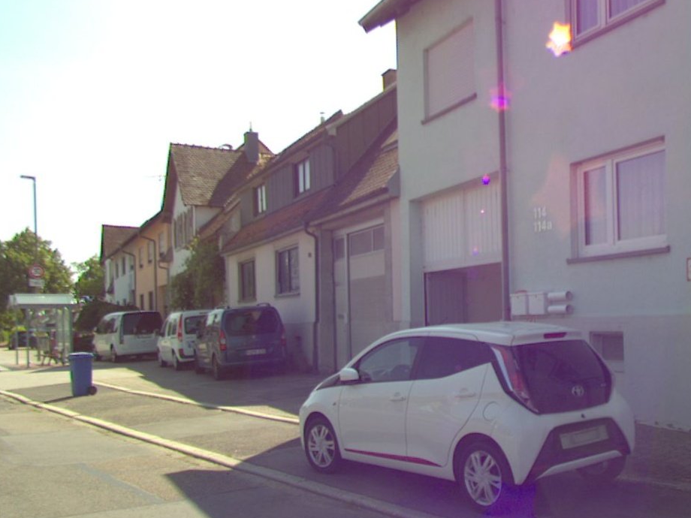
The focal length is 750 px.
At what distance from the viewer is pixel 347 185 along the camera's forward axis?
1694 centimetres

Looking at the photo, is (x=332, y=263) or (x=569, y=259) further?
(x=332, y=263)

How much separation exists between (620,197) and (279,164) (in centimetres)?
1592

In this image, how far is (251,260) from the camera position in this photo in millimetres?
27244

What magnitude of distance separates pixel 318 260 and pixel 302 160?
6.06m

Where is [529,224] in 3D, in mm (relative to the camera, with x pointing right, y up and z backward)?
(2757, 523, -11024)

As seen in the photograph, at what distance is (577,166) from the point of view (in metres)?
10.2

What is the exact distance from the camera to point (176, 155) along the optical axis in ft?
115

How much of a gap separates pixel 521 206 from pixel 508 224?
1.10 feet

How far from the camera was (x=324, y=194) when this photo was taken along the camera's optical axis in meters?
18.3

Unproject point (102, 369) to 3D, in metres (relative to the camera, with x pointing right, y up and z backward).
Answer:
(-6.42, -2.93, -21.15)

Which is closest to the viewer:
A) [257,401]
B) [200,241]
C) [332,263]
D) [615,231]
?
[615,231]

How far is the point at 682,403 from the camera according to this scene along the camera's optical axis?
811cm

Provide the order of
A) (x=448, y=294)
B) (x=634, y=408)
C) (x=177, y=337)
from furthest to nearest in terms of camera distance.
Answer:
(x=177, y=337), (x=448, y=294), (x=634, y=408)

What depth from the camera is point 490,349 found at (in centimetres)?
582

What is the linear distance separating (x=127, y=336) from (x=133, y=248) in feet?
71.1

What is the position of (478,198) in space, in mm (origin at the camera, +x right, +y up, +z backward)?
(2311, 1020, -12867)

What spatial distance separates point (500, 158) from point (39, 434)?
25.4 feet

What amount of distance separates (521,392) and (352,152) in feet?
48.7

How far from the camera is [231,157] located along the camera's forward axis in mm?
36086

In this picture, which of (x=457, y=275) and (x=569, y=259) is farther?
(x=457, y=275)

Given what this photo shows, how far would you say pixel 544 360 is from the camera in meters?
5.63

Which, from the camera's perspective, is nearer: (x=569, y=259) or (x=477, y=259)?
(x=569, y=259)
